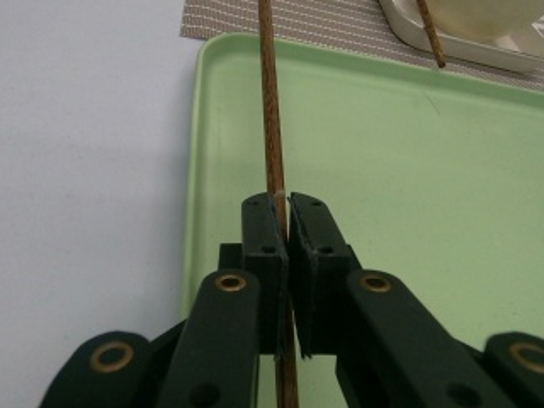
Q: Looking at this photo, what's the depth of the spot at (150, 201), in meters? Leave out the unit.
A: 0.149
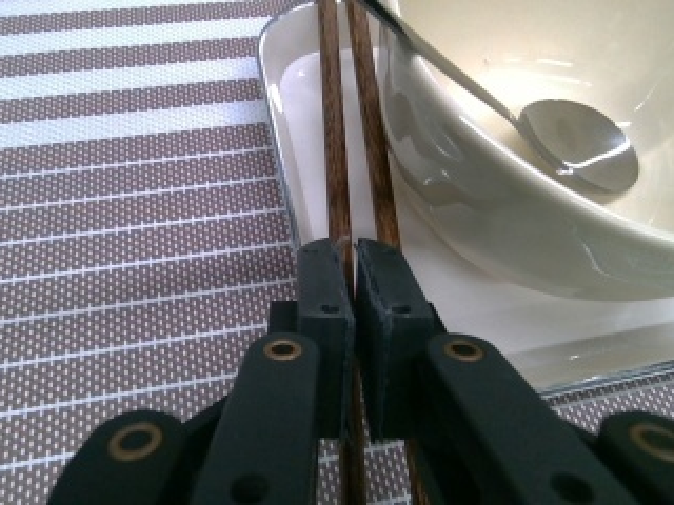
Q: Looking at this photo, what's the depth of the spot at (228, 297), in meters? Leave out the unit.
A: 0.132
